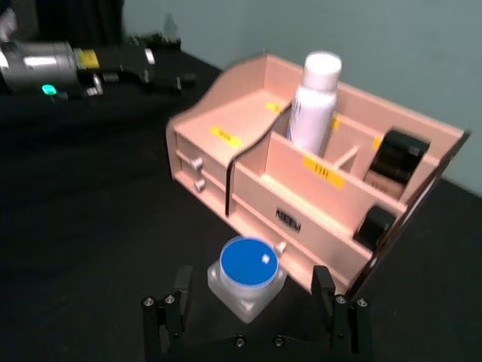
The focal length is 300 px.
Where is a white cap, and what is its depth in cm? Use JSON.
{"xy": [321, 64], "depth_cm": 27.7}
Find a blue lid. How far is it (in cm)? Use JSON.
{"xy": [248, 260], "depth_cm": 27.2}
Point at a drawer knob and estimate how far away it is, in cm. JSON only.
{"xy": [199, 185], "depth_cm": 38.4}
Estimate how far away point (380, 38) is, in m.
0.45
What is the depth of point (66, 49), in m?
0.35
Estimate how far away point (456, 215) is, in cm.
39.9
